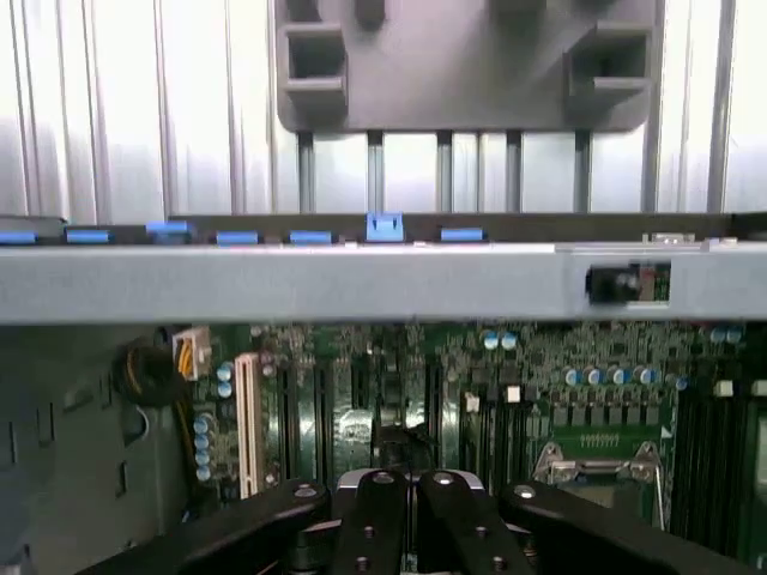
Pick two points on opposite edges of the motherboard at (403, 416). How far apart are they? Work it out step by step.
True size: about 27.4 cm
Endpoints: (195, 411), (676, 424)
Size in the image = sqrt((676 - 195)^2 + (424 - 411)^2) = 481 px
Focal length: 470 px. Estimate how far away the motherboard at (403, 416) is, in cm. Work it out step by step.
Distance from the camera = focal length * true size / size in the image = 470 * 27.4 / 481 = 26.8 cm
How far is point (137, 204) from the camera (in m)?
0.27
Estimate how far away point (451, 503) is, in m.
0.10
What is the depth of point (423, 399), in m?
0.26
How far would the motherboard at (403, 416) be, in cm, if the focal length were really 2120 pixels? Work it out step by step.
Distance from the camera = focal length * true size / size in the image = 2120 * 27.4 / 481 = 120.8 cm
